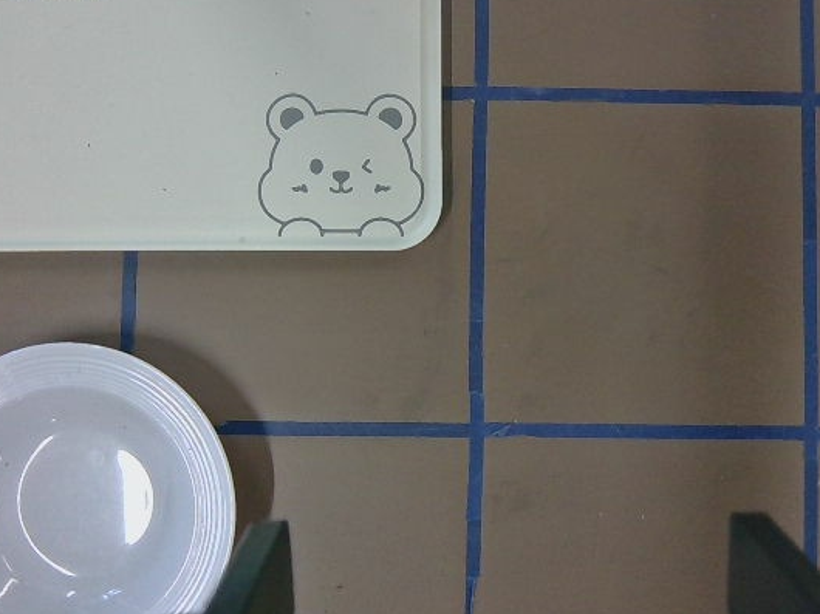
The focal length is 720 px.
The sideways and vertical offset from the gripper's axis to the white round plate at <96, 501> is 259 millimeters left and 137 millimeters down.
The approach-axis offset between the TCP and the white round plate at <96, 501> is 323 millimeters.
